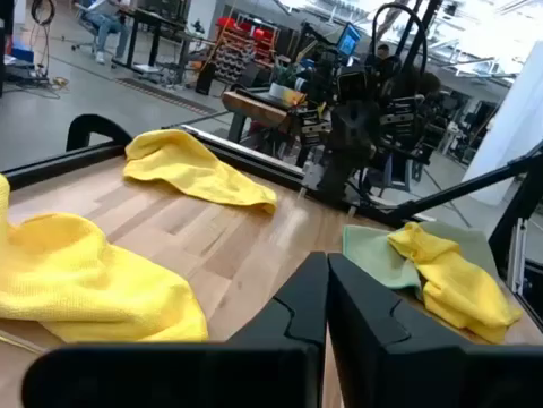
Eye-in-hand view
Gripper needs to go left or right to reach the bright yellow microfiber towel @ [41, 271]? Left, judging by the image.
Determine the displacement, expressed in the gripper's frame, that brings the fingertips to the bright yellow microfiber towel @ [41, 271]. Move the gripper 22.7 centimeters to the left, 9.9 centimeters down and 17.1 centimeters forward.
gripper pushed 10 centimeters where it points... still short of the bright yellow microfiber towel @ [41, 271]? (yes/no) Yes
